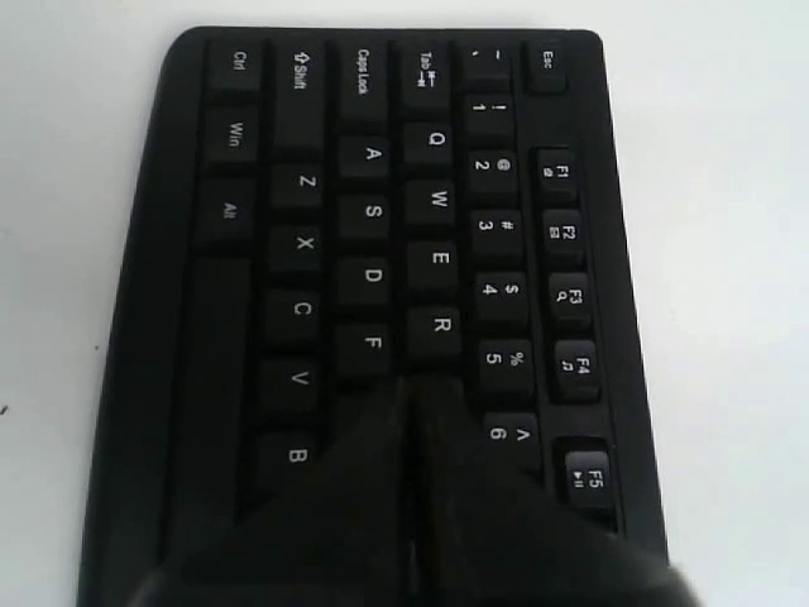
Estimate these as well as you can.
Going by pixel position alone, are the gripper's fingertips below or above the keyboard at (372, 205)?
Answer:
The gripper's fingertips appear below the keyboard at (372, 205) in the camera image.
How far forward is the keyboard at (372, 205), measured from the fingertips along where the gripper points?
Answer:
Something like 72 mm.
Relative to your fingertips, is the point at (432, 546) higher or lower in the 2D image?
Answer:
In the 2D image, the point at (432, 546) appears lower than the fingertips.
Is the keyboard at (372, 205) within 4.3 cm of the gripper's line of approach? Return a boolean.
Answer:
true
